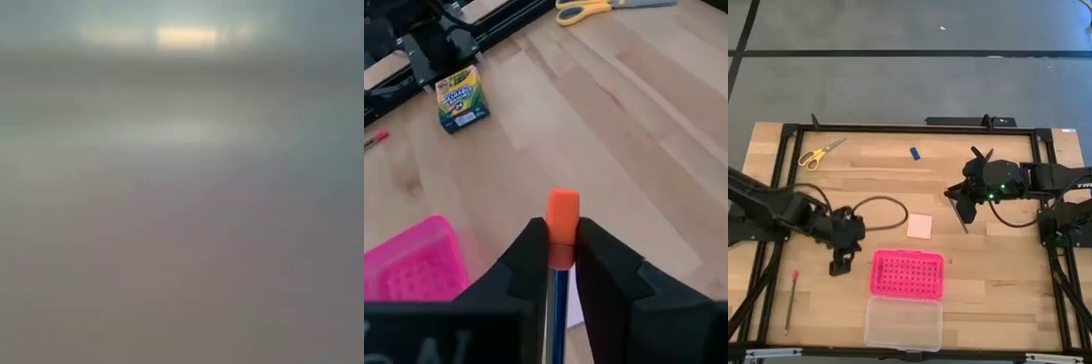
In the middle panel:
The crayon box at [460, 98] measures 3.0 inches across.
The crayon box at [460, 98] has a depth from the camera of 19.2 inches.
